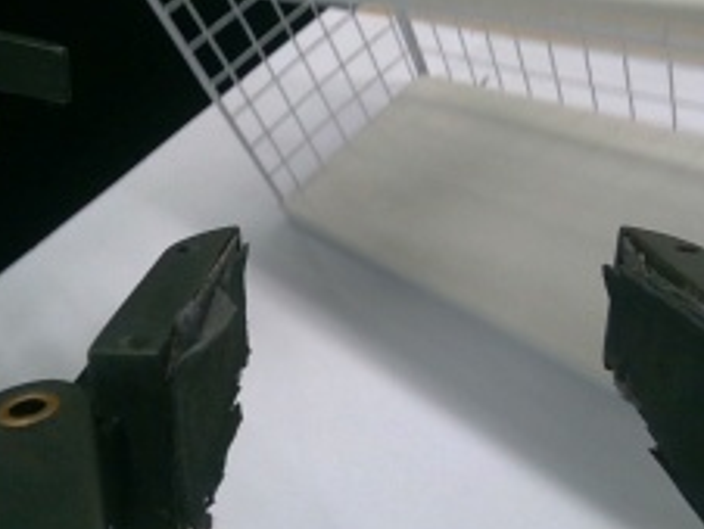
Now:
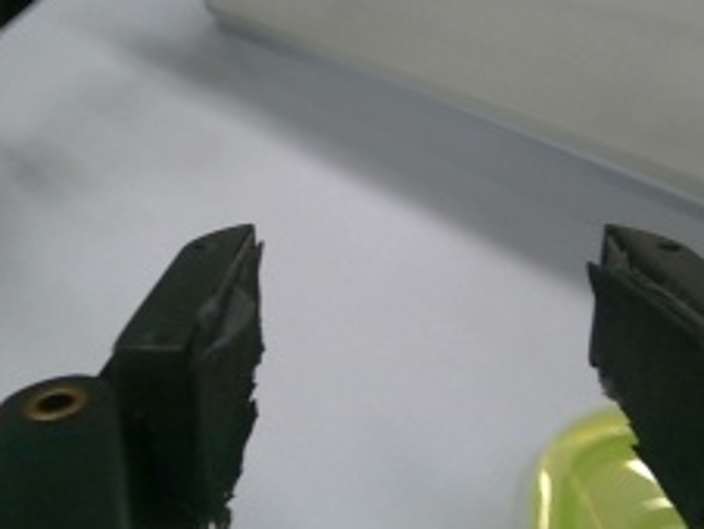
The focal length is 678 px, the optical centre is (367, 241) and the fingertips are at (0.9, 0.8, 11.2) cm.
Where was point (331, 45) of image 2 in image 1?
[395, 262]
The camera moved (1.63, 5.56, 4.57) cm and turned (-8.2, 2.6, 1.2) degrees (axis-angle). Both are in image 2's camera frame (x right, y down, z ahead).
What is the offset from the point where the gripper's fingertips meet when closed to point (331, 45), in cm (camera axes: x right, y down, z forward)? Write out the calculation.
Match in image 1: (395, 262)
Lens distortion: small
Corrected for the turn = (395, 262) rotated by (8.2, -2.6, -1.2) degrees = (364, 164)
Shift in y = 164 - 45 = 119 px
Pixels from centre = 164 - 241 = -77 px
Depth = (focal length · move down - pixels from centre · move ahead) / shift = (678 · 5.56 - (-77) · 4.57) / 119 = (3769.68 - (-351.89)) / 119 = 4121.57 / 119 = 34.6 cm
Right of the camera = (x - centre x) · depth / focal length = (331 - 367) · 34.6 / 678 = -1.8 cm
Down from the camera = (y - centre y) · depth / focal length = (45 - 241) · 34.6 / 678 = -10.0 cm
From the fingertips = (right, down, depth) - fingertips = (-1.8, -10.0, 34.6) - (0.9, 0.8, 11.2) = (-2.7, -10.8, 23.4) cm
Is that point where the fingertips would close? no
